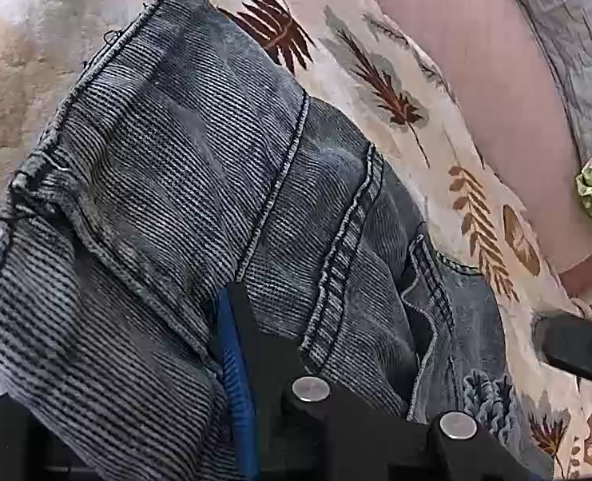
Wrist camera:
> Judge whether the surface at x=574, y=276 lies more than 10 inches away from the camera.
Yep
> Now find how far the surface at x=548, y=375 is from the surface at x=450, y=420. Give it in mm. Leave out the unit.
532
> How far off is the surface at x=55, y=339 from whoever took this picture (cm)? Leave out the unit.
7.7
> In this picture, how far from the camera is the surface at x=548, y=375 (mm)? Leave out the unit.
514
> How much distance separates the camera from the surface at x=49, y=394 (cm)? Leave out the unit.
7.3
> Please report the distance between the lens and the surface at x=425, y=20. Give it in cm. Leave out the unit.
63.0
